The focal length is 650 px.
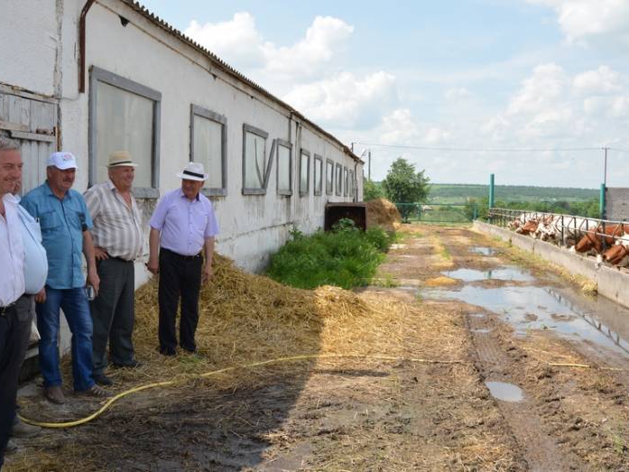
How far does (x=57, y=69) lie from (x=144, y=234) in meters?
2.46

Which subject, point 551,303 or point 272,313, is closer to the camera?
point 272,313

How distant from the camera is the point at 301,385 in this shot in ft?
19.2

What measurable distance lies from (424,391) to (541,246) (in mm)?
15390

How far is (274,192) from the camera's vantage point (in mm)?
14743

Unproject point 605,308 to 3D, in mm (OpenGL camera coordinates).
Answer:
(4945, -1229, -11000)

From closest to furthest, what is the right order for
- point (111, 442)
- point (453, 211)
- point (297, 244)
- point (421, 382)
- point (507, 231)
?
1. point (111, 442)
2. point (421, 382)
3. point (297, 244)
4. point (507, 231)
5. point (453, 211)

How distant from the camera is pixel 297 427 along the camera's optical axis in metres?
4.76

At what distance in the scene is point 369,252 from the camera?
55.6 feet

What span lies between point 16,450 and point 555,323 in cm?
754

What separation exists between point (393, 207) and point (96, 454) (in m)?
35.8

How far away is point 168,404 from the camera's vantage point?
522 centimetres

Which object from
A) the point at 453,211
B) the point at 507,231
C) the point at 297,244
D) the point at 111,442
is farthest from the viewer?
the point at 453,211

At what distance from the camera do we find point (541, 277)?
589 inches

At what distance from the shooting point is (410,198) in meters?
56.5

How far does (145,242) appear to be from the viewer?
796 centimetres

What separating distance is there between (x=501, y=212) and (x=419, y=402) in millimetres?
32526

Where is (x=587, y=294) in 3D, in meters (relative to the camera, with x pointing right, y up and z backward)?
(5.28, -1.13, -12.49)

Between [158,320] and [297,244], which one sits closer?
[158,320]

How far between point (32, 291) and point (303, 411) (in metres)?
2.35

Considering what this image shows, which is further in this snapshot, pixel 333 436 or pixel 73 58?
pixel 73 58

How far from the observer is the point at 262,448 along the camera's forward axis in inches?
172

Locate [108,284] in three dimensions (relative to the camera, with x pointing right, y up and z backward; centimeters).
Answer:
(-176, -42, -559)
